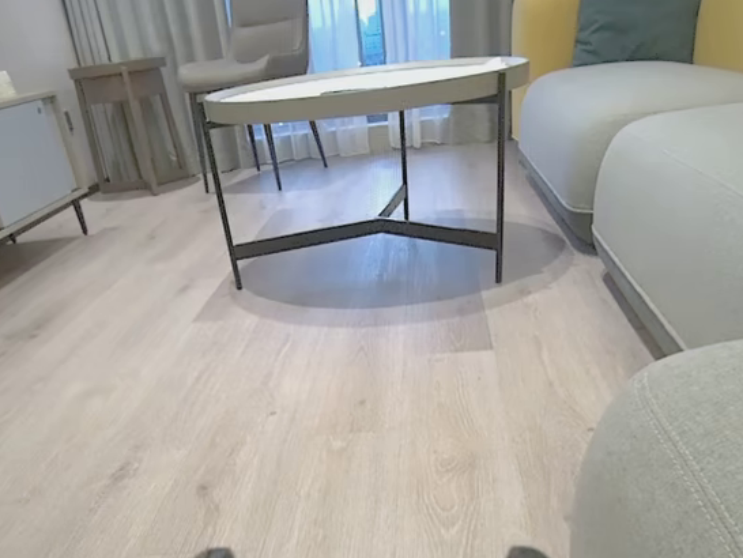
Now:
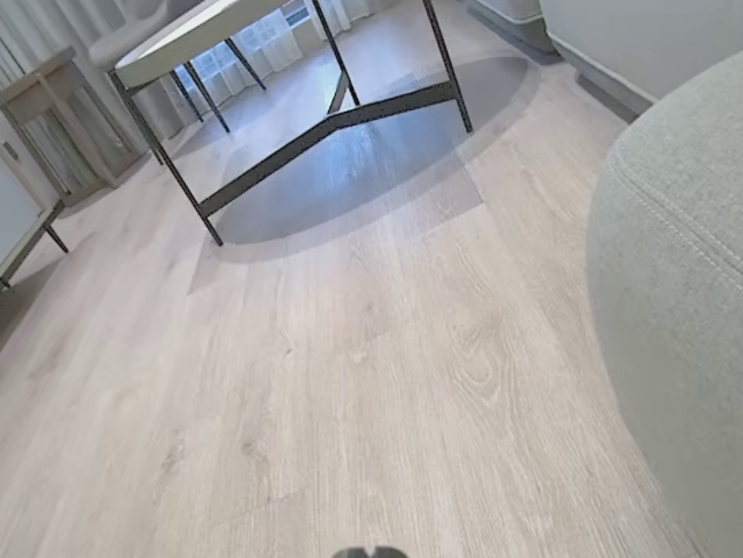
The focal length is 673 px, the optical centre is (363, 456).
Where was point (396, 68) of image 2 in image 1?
[450, 199]
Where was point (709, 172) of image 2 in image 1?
[727, 436]
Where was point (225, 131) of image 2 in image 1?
[277, 188]
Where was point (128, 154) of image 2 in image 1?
[178, 169]
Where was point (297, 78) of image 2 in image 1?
[358, 169]
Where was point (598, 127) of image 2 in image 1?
[609, 324]
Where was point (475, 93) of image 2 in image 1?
[513, 251]
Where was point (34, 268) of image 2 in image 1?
[47, 236]
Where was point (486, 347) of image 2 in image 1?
[457, 483]
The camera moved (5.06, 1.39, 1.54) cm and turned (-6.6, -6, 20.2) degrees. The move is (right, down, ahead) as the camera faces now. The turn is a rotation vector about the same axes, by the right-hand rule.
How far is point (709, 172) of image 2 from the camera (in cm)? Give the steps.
Match in image 1: (727, 436)
Lens distortion: small
Without the rotation = (727, 436) rotated by (6.6, 6, -20.2) degrees = (785, 206)
Shift in x = 785 - 709 = 76 px
Pixels from centre = 785 - 363 = 422 px
Depth = (focal length × move right - pixels from centre × move ahead) / shift = (673 × 5.06 - 422 × 1.54) / 76 = (3405.38 - 649.88) / 76 = 2755.5 / 76 = 36.3 cm
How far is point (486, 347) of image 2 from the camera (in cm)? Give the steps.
Match in image 1: (457, 483)
Lens distortion: small
Without the rotation = (457, 483) rotated by (6.6, 6, -20.2) degrees = (519, 359)
Shift in x = 519 - 486 = 33 px
Pixels from centre = 519 - 363 = 156 px
Depth = (focal length × move right - pixels from centre × move ahead) / shift = (673 × 5.06 - 156 × 1.54) / 33 = (3405.38 - 240.24) / 33 = 3165.14 / 33 = 95.9 cm
